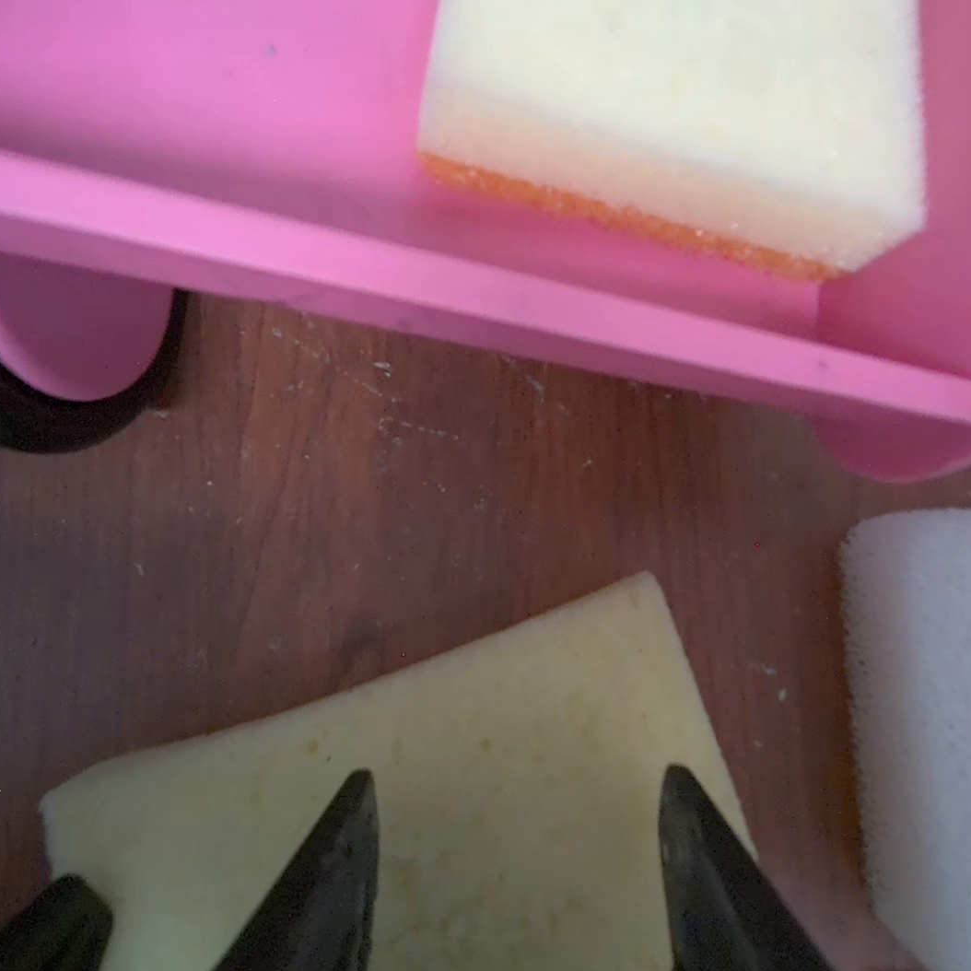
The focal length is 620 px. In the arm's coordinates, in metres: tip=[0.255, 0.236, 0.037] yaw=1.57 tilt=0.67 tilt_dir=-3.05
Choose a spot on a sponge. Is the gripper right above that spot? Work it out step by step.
Sponge: pixel (673, 75)
Where the gripper would land: (536, 759)
Error right in the picture ≈ 0.021 m
Error up in the picture ≈ 0.095 m
Picture right, in the arm's axes = (cos(yaw), sin(yaw)) = (cos(1.57), sin(1.57)) = (0.001, 1.000)
Picture up, in the arm's axes = (-sin(yaw), cos(yaw)) = (-1.000, 0.001)
Move = error right · picture right + error up · picture up = 0.021 · (0.001, 1.000) + 0.095 · (-1.000, 0.001) = (-0.095, 0.021) m
Target = tip + move = (0.255, 0.236) + (-0.095, 0.021) = (0.160, 0.257) m
Length of the move = √((-0.095)² + 0.021²) = 0.097 m
Lined up (within 0.02 m)? 0.097 ≥ 0.02, so no
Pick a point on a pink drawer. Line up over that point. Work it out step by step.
Pink drawer: pixel (53, 54)
Where the gripper would land: (536, 759)
Error right in the picture ≈ -0.062 m
Error up in the picture ≈ 0.096 m
Picture right, in the arm's axes = (cos(yaw), sin(yaw)) = (cos(1.57), sin(1.57)) = (0.001, 1.000)
Picture up, in the arm's axes = (-sin(yaw), cos(yaw)) = (-1.000, 0.001)
Move = error right · picture right + error up · picture up = -0.062 · (0.001, 1.000) + 0.096 · (-1.000, 0.001) = (-0.096, -0.062) m
Target = tip + move = (0.255, 0.236) + (-0.096, -0.062) = (0.159, 0.174) m
Length of the move = √((-0.096)² + (-0.062)²) = 0.114 m
Lined up before the move (within 0.02 m)? 0.114 ≥ 0.02, so no
